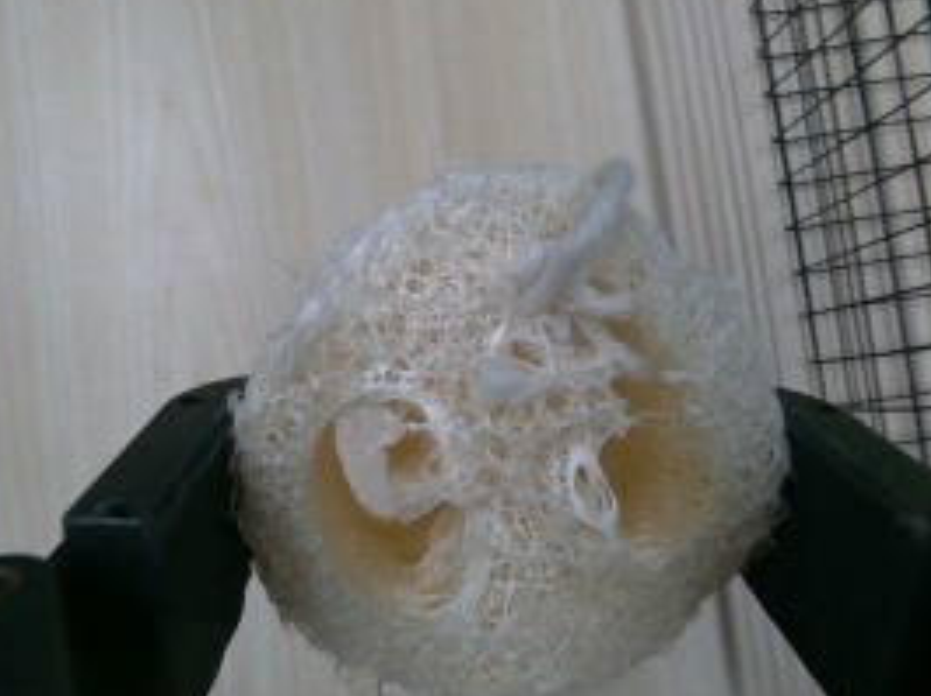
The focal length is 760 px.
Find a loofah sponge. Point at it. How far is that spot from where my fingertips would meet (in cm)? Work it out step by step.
Where the fingertips would meet: at (478, 414), depth ≈ 11.2 cm
Loofah sponge: at (509, 442), depth ≈ 6.9 cm
Ahead = object depth - fingertip depth = 6.9 - 11.2 = -4.3 cm
Right of the fingertips ≈ -0.1 cm
Down from the fingertips ≈ 0.0 cm
Straight-line distance = √(ahead² + right² + down²) = √((-4.3)² + (-0.1)² + 0.0²) = 4.3 cm
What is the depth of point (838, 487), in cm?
7.3
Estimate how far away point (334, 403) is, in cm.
6.9
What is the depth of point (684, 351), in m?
0.068
